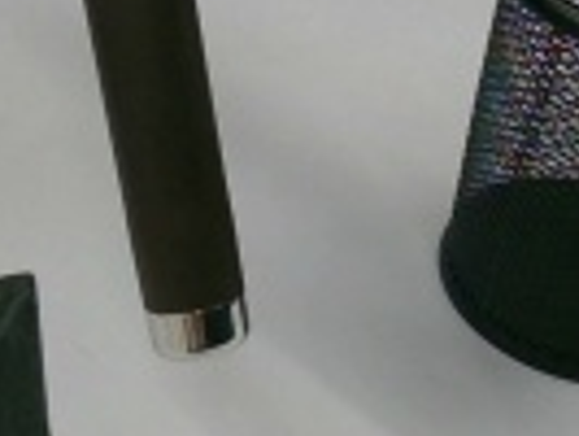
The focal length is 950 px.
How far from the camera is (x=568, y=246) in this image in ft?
0.729

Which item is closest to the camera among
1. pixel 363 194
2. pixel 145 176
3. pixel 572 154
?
pixel 145 176

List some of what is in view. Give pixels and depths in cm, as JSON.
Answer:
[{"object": "dark comb", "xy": [150, 98], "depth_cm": 15.7}]

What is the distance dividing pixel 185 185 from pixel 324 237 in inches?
4.88

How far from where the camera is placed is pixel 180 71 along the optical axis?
0.158 m

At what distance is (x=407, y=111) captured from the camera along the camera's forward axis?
33.7cm

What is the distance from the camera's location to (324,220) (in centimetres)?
28.8

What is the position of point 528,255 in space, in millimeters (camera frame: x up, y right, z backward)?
(-9, 59, -230)

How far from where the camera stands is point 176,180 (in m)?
0.162

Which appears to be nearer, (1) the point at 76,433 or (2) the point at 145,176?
(2) the point at 145,176

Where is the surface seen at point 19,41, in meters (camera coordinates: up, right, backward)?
(0.065, -0.099, -0.357)

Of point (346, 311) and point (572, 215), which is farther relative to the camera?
point (346, 311)

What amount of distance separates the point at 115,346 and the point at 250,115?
0.372 feet

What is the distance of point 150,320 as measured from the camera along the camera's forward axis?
0.568 ft

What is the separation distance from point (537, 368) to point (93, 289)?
4.77 inches

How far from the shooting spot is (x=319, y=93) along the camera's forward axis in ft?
1.122

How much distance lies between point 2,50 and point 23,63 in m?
0.013

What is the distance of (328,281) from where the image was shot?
10.55 inches
